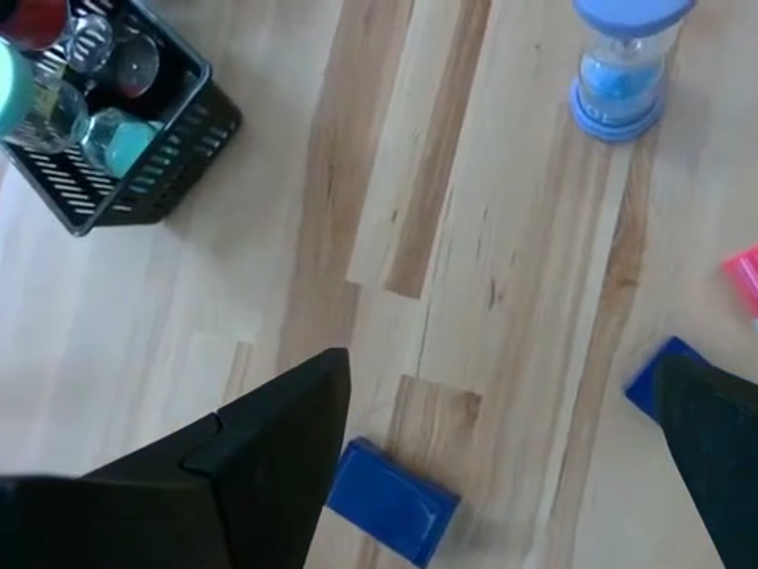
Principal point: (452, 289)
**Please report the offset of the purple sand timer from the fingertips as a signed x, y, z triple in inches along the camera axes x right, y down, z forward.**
(2.4, -4.2, 4.3)

